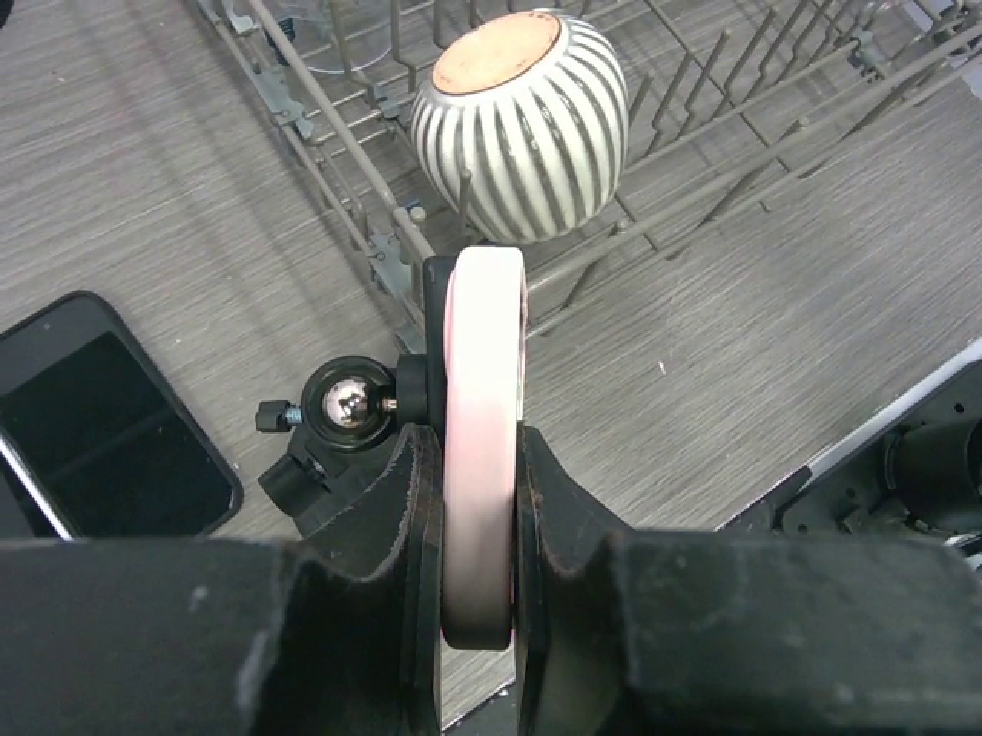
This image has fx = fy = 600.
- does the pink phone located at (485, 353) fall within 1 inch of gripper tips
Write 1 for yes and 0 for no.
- 0
